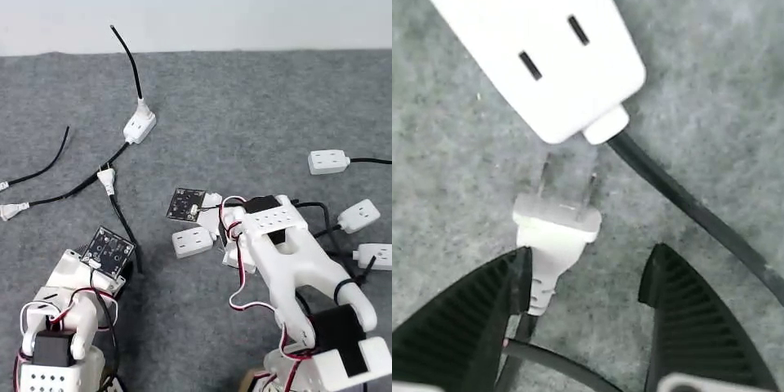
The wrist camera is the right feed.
From where the picture was taken, pixel 605,171 is about 12 cm away.
From where the picture was taken, the loose plug located at 556,227 is about 12 cm away.
From where the picture was taken, the outlet located at 536,38 is about 9 cm away.
From where the picture was taken, pixel 771,353 is about 15 cm away.
From where the picture was taken, pixel 444,151 is about 11 cm away.
From where the picture was taken, pixel 426,130 is about 11 cm away.
